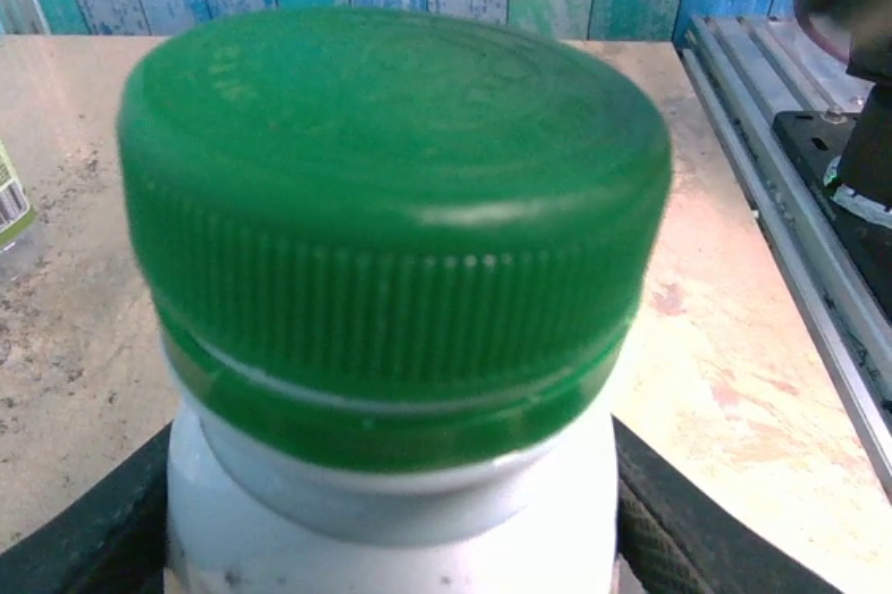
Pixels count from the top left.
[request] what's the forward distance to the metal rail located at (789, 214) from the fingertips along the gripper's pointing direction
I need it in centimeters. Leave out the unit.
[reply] 25.2
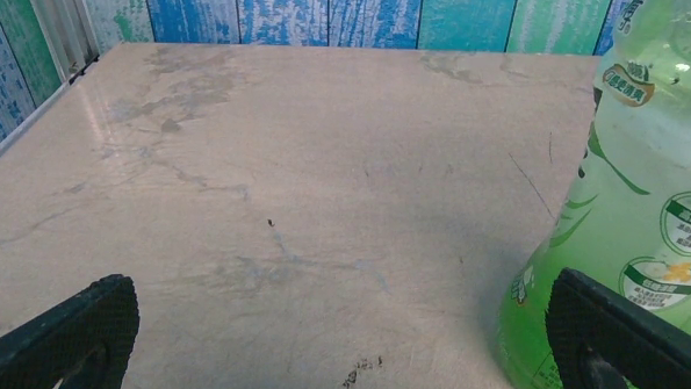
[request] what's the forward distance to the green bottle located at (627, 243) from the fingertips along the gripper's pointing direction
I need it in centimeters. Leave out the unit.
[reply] 3.2
